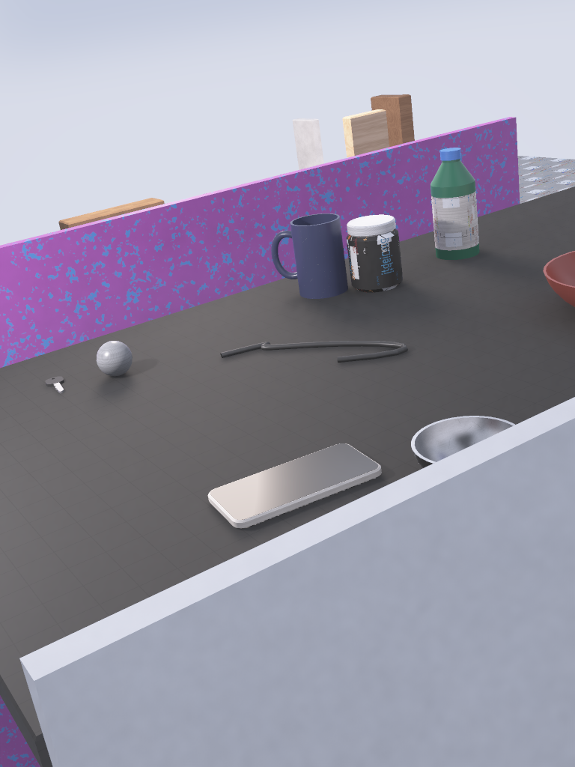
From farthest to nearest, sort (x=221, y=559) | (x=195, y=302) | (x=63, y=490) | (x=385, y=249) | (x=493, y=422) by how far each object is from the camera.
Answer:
1. (x=195, y=302)
2. (x=385, y=249)
3. (x=63, y=490)
4. (x=493, y=422)
5. (x=221, y=559)

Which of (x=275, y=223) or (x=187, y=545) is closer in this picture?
(x=187, y=545)

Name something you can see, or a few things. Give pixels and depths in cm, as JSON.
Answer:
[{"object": "mug", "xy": [315, 255], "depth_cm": 126.8}]

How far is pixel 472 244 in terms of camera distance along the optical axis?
1.37 m

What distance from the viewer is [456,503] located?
51.6 cm

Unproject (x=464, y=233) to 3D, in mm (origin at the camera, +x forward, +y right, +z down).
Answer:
(1361, 261, -222)

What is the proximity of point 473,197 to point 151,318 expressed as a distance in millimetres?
559

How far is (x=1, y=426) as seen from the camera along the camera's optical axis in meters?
1.02

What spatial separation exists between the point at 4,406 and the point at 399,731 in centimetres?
69.0

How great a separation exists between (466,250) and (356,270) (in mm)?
197

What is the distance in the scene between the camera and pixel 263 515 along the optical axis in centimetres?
74.9

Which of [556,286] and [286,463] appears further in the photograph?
[556,286]

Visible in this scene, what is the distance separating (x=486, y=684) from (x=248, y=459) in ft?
1.14

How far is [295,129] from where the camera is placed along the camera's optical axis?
4499 millimetres

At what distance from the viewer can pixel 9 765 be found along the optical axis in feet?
5.27

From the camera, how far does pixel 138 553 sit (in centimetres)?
73.3

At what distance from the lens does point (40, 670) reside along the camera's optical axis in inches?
15.85

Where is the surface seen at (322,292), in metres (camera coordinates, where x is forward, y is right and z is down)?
(1.288, 0.049, -0.127)
